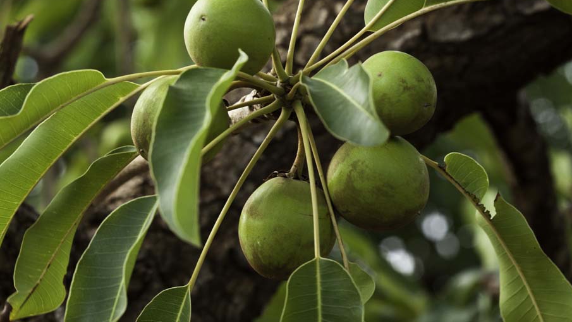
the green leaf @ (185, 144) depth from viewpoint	45.6 cm
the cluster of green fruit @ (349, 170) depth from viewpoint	53.6 cm
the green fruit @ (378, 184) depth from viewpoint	52.9 cm
